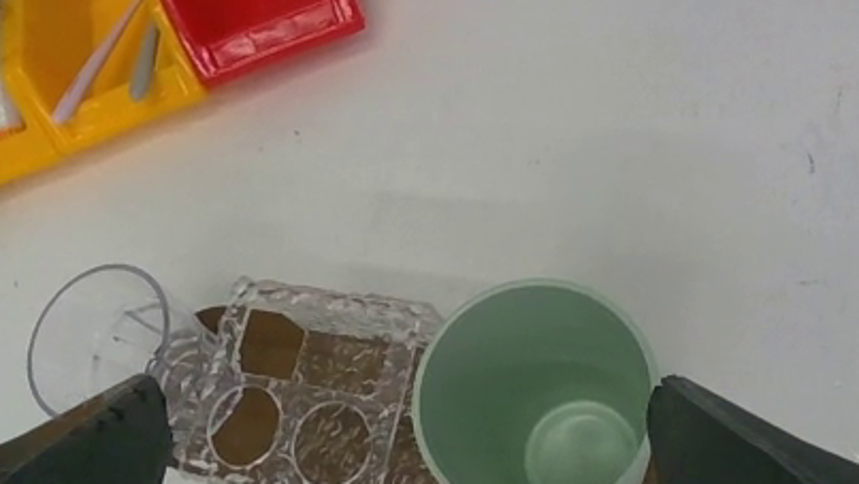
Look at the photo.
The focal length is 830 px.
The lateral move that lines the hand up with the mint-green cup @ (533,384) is 54 millimeters right.
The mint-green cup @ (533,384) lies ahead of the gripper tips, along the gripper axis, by 126 millimeters.
